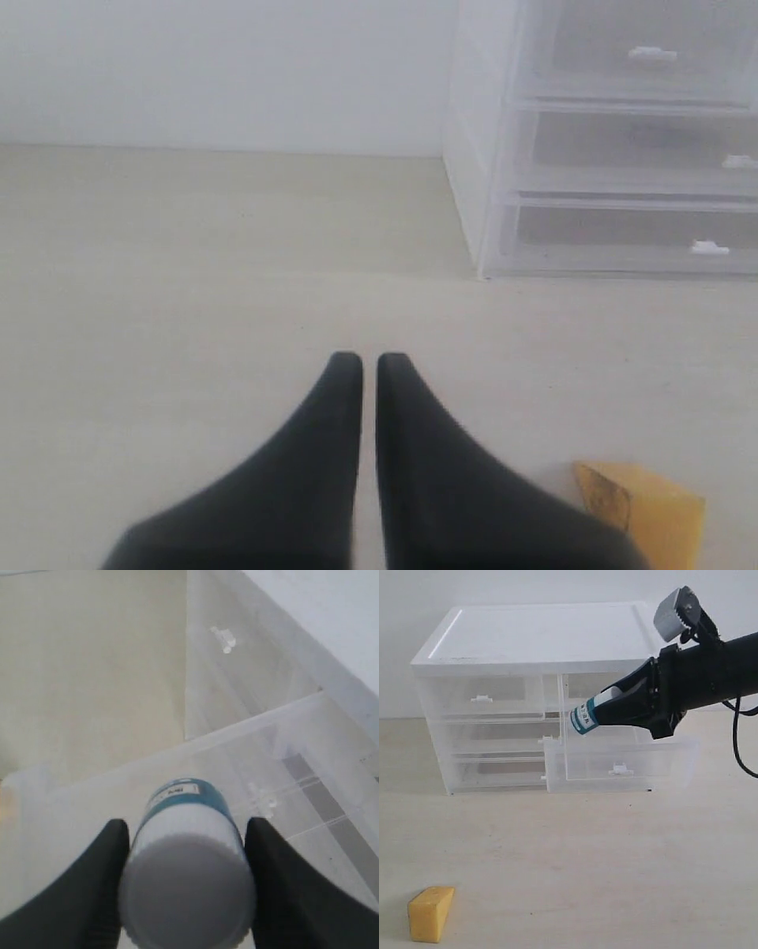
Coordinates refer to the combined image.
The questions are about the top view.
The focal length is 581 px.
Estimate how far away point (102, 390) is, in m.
0.363
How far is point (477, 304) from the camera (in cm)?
44.9
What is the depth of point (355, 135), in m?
0.661
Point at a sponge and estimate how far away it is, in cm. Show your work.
Pixel: (645, 515)
Edges: (576, 479), (700, 546)
Size in pixels = sqrt((700 - 576)^2 + (546 - 479)^2) = 141 px
Real size: about 6.7 cm
Distance = focal length * real size / size in pixels = 581 * 6.7 / 141 = 27.6 cm
